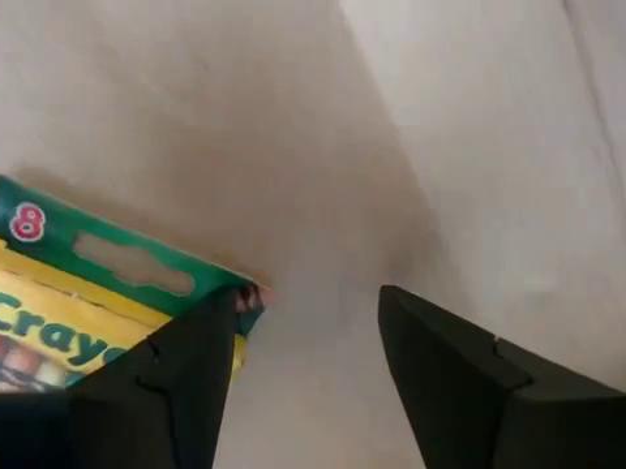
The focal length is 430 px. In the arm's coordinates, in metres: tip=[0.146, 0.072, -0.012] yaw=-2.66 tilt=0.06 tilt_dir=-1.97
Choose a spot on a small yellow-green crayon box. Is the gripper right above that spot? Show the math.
Small yellow-green crayon box: at (52, 325)
Going straight down, the gripper lands at: (311, 298)
Gap right in the picture ≈ -0.063 m
Gap up in the picture ≈ -0.001 m
Picture right, in the arm's axes = (cos(yaw), sin(yaw)) = (cos(-2.66), sin(-2.66)) = (-0.886, -0.463)
Picture up, in the arm's axes = (-sin(yaw), cos(yaw)) = (0.463, -0.886)
Move = gap right · picture right + gap up · picture up = -0.063 · (-0.886, -0.463) + (-0.001) · (0.463, -0.886) = (0.055, 0.030) m
New position = tip + move = (0.146, 0.072) + (0.055, 0.030) = (0.201, 0.102) m
Distance to move = √(0.055² + 0.030²) = 0.063 m
Lined up (within 0.02 m)? 0.063 ≥ 0.02, so no
